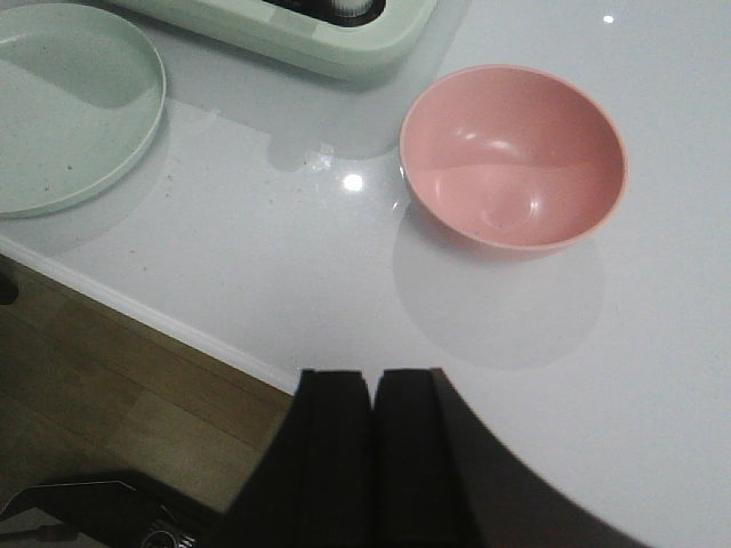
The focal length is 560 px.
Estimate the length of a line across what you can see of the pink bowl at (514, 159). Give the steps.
Physical span ≈ 13.3 cm
Edges: (412, 107), (614, 208)
Span in the image = sqrt((614 - 412)^2 + (208 - 107)^2) = 226 px
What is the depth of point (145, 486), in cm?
102.4
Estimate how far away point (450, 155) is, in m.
0.370
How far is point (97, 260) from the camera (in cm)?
35.7
